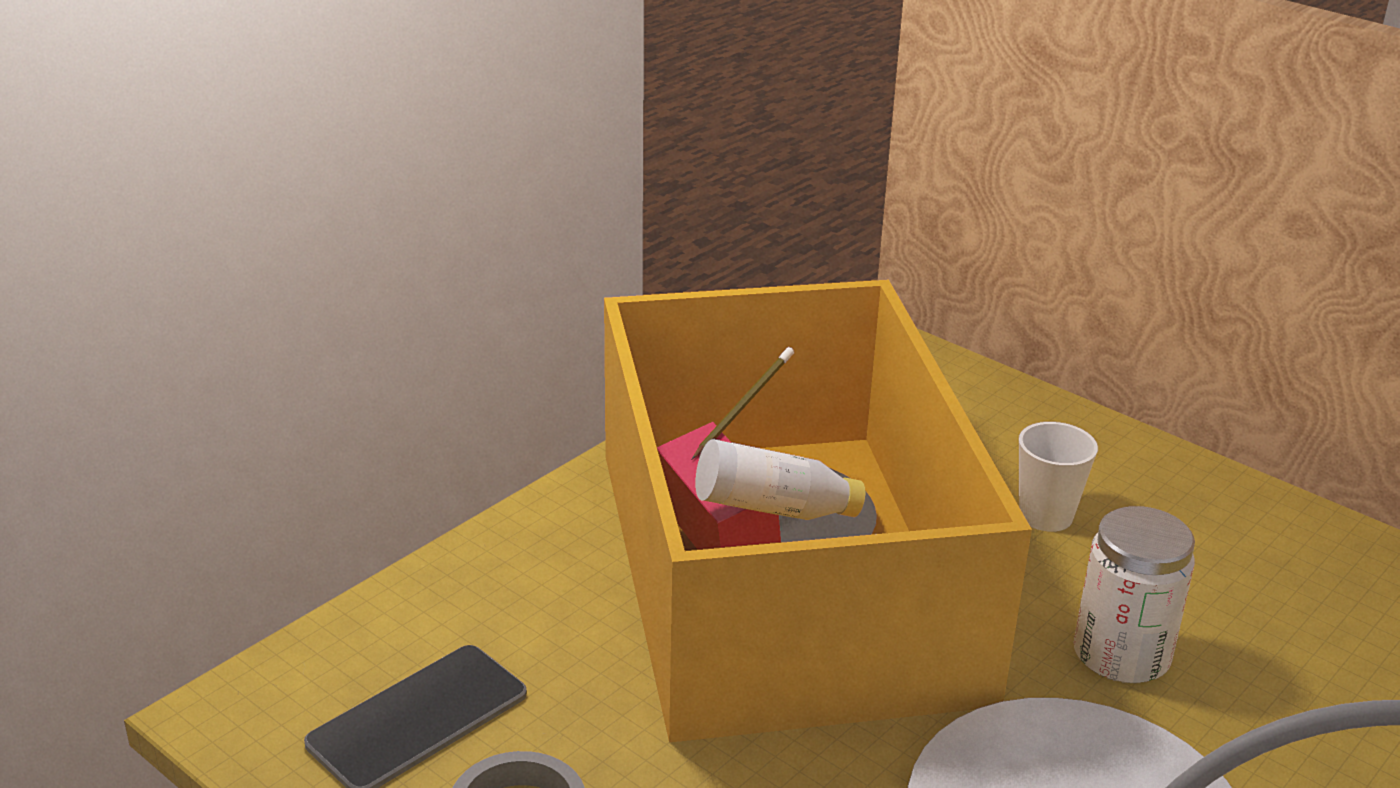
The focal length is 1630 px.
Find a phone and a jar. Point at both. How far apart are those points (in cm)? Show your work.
Phone: pixel (414, 718), depth ≈ 121.9 cm
Jar: pixel (1134, 594), depth ≈ 123.0 cm
Offset across the image ≈ 54.8 cm
Depth offset = 123.0 - 121.9 = 1.1 cm
Distance = √(offset across the image² + depth offset²) = √(54.8² + 1.1²) = 54.8 cm
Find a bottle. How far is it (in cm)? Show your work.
Pixel: (774, 482)
Edge pixels: (697, 467), (864, 500)
Size in pixels = √((864 - 697)² + (500 - 467)²) = 170 px
Real size ≈ 13.7 cm
Depth = focal length × real size / size in pixels = 1630 × 13.7 / 170 = 131.4 cm
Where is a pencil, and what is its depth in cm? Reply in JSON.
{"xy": [745, 400], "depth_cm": 138.2}
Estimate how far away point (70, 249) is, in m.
1.407
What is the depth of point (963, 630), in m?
1.206
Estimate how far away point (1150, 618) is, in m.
1.240
